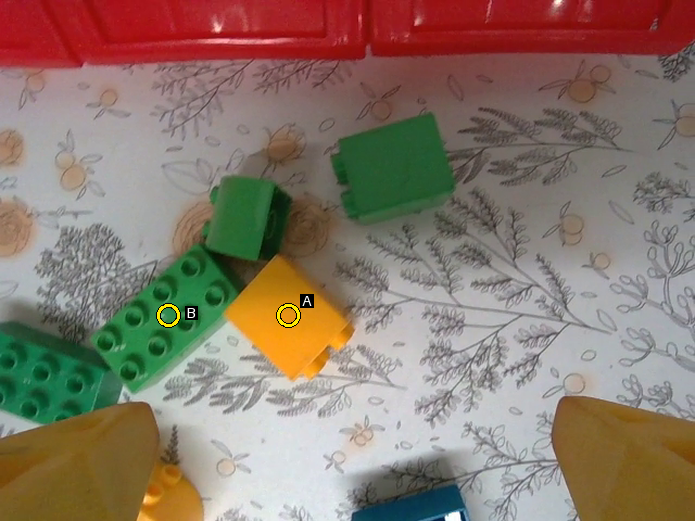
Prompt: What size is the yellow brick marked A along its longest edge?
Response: Estimated 45 millimetres.

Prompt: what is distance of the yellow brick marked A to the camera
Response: Somewhere near 162 millimetres.

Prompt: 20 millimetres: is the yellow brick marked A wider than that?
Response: Yes

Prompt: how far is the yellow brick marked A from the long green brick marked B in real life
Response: Roughly 55 millimetres.

